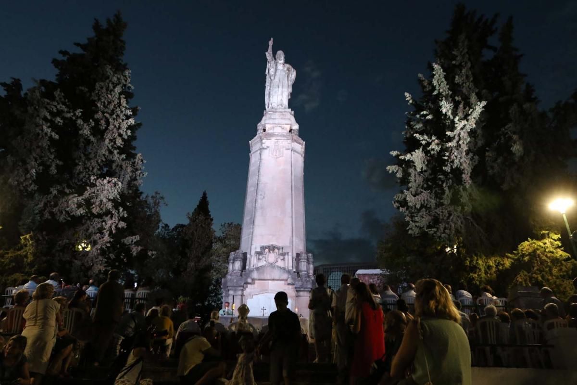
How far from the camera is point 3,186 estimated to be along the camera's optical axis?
17.9 m

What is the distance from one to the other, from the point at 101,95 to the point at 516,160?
66.1 feet

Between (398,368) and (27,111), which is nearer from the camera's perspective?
(398,368)

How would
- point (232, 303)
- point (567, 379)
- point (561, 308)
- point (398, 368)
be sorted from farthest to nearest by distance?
point (232, 303) → point (561, 308) → point (567, 379) → point (398, 368)

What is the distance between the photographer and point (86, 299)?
27.3 feet

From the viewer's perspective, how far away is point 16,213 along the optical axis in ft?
61.2

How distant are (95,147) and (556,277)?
21357 millimetres

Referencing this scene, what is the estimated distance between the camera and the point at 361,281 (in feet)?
16.0

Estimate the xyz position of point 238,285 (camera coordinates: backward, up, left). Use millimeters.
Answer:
(-17125, -3906, 2089)

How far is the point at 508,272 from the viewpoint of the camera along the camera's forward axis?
17469mm

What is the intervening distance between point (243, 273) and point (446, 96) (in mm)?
12491

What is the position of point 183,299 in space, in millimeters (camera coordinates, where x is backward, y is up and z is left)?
(-23312, -6087, 5977)

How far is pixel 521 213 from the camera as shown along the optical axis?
17.6 m

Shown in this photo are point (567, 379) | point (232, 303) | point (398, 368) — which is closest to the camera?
point (398, 368)

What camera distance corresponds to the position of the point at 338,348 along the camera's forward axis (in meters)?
5.90

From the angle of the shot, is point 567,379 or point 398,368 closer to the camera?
point 398,368

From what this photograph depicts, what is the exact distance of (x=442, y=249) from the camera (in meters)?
19.3

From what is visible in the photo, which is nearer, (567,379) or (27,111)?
(567,379)

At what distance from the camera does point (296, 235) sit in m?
19.1

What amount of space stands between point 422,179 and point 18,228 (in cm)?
1881

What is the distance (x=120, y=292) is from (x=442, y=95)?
685 inches

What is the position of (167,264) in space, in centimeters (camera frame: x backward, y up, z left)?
(-3008, -530, 895)

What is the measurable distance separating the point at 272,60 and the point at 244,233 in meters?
10.1
